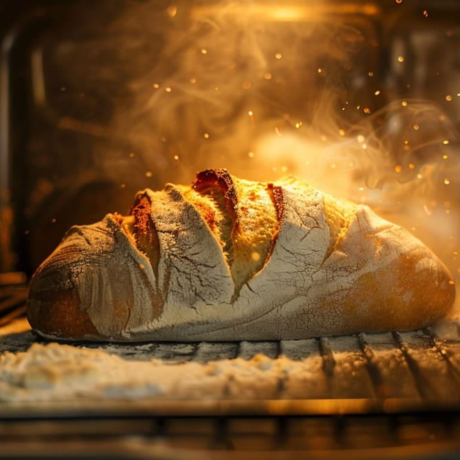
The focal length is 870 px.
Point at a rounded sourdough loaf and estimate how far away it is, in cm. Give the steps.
Position in the image: (237, 268)
Edge pixels: (34, 277), (443, 264)
Apparent size = √((443 − 34)² + (277 − 264)²) = 409 px
True size ≈ 26.0 cm
Depth = focal length × true size / apparent size = 870 × 26.0 / 409 = 55.3 cm
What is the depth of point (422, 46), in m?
0.69
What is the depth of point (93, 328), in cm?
54.3
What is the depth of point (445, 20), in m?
0.69
